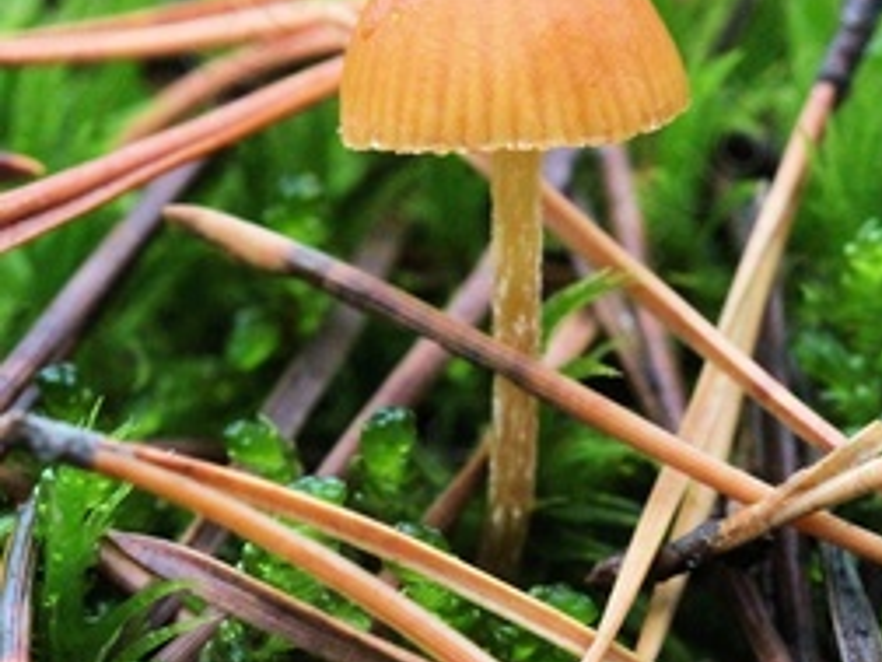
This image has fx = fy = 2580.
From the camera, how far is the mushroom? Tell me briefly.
It's roughly 0.111 metres from the lens.

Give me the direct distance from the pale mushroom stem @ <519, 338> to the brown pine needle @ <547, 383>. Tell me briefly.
My estimate is 0.003 metres.

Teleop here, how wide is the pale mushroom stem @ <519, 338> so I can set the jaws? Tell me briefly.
Looks like 0.002 metres.

